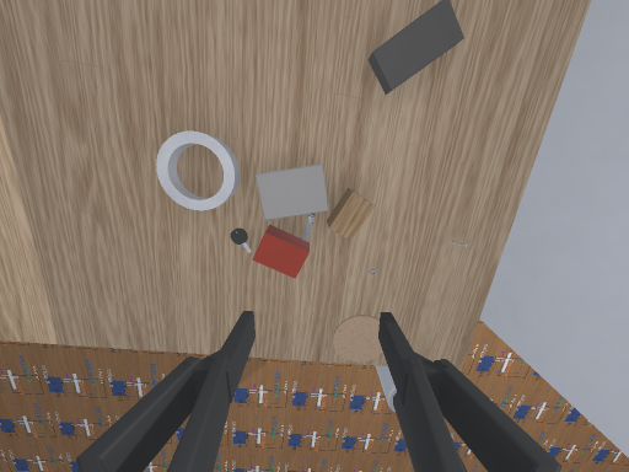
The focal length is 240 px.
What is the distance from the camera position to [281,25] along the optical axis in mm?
309

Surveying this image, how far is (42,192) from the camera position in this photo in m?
0.36

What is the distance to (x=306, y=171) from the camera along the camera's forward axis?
32.3 cm

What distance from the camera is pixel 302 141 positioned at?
350 mm

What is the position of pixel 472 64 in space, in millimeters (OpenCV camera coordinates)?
(211, -229, 326)

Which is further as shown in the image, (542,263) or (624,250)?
(542,263)

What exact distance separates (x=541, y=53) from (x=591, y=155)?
0.27m

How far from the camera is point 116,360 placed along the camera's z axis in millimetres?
1352

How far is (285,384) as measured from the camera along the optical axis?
1.43 metres

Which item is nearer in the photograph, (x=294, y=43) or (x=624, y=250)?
(x=294, y=43)

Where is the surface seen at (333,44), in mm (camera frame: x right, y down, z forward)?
(25, -247, 316)

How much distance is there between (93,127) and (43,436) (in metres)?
2.28

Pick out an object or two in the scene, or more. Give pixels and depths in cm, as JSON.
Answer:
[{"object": "key", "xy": [240, 239], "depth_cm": 38.8}, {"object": "block", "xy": [281, 251], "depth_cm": 35.1}, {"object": "battery", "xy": [308, 226], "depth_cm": 37.7}, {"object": "coaster", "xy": [358, 338], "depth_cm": 44.8}]

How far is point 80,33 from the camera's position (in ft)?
1.01

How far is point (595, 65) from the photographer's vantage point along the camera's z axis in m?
0.46

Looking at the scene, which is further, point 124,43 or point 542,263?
point 542,263

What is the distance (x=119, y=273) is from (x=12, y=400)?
1967 mm

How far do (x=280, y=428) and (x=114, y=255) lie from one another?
163.7 cm
